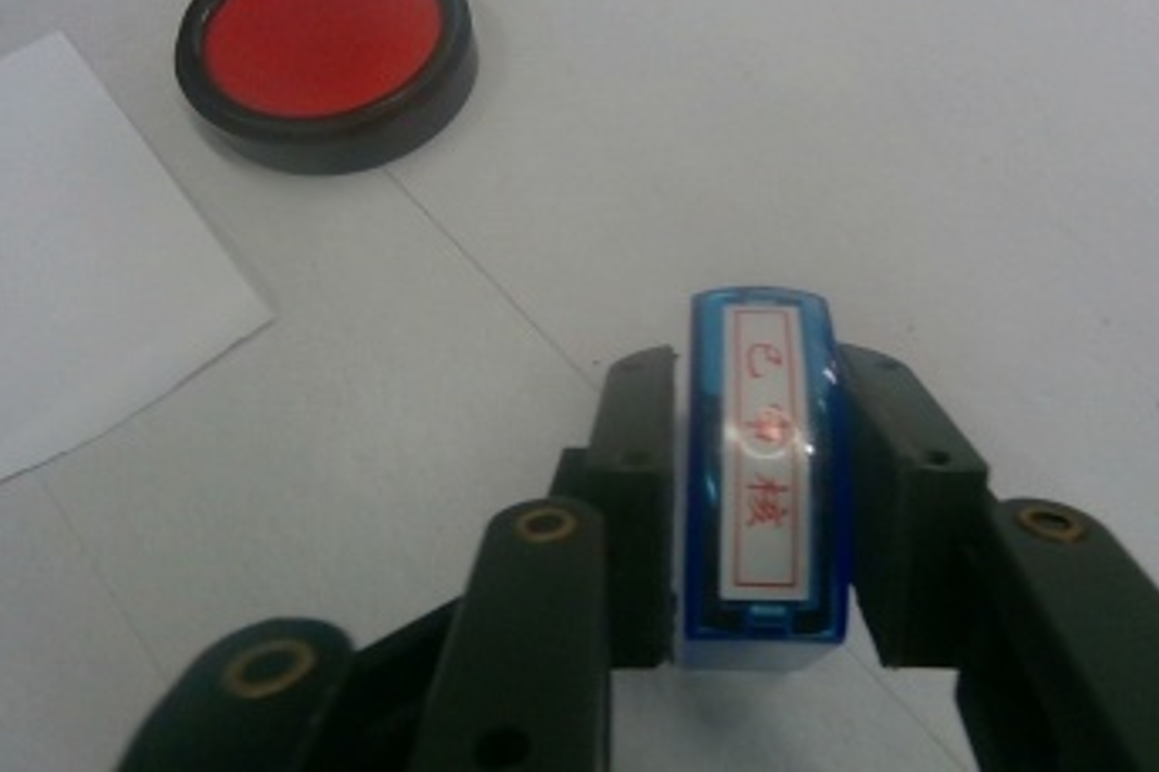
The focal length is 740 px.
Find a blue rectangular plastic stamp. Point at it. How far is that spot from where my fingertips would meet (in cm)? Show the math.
Where the fingertips would meet: pixel (743, 409), depth ≈ 11.2 cm
Blue rectangular plastic stamp: pixel (769, 514), depth ≈ 8.8 cm
Ahead = object depth - fingertip depth = 8.8 - 11.2 = -2.4 cm
Right of the fingertips ≈ 0.1 cm
Down from the fingertips ≈ 1.1 cm
Total distance = √(ahead² + right² + down²) = √((-2.4)² + 0.1² + 1.1²) = 2.6 cm
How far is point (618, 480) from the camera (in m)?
0.076
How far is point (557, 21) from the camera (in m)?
0.196
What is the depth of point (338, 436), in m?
0.147
